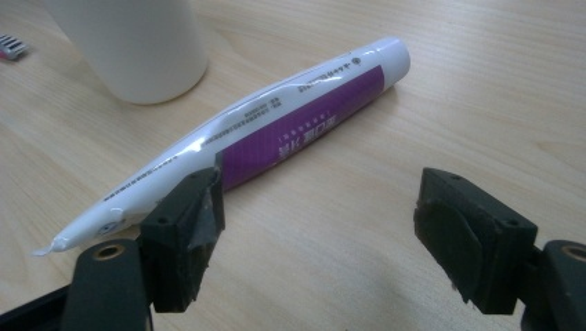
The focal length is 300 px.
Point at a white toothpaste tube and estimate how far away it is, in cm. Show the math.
Location: (279, 119)
Endpoints: (204, 123), (238, 183)
Span in pixels = √((238 − 204)² + (183 − 123)²) = 69 px
Physical span ≈ 3.3 cm
Depth = focal length × physical span / span in pixels = 300 × 3.3 / 69 = 14.3 cm
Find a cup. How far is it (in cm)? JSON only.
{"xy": [134, 37], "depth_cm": 16.0}
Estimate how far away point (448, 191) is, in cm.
8.0
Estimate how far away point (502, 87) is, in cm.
18.4
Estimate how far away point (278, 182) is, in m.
0.16
